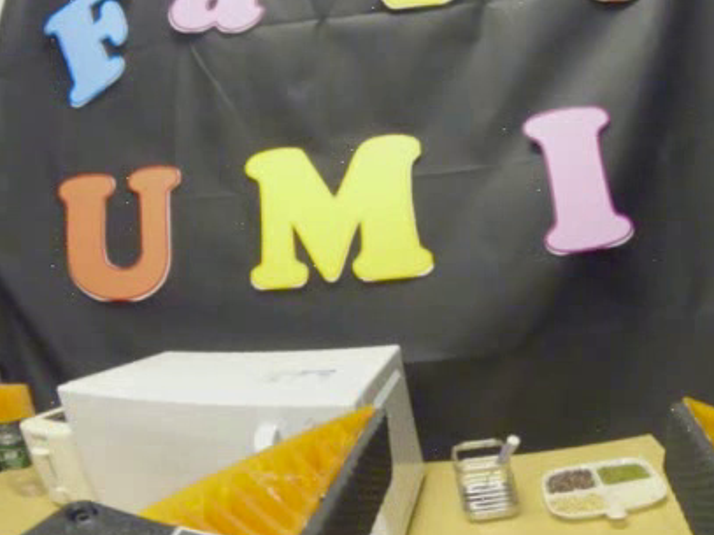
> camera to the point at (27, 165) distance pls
1.198 m
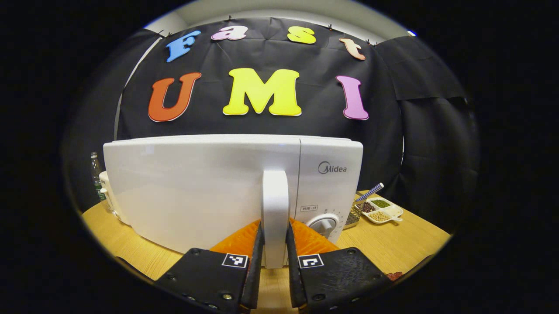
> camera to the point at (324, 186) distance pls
0.132 m
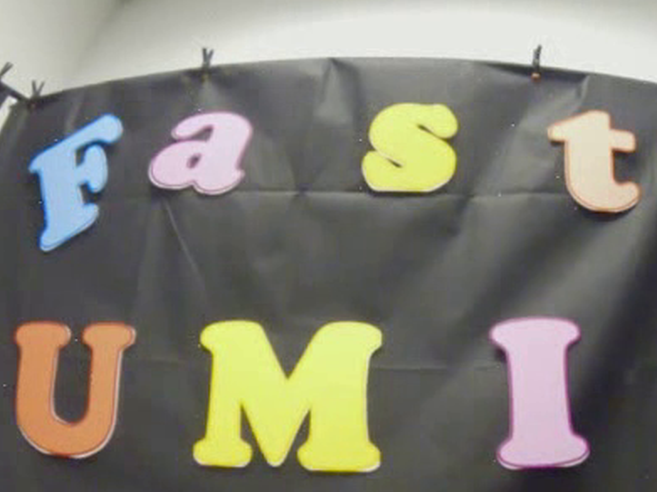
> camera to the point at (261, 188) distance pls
1.152 m
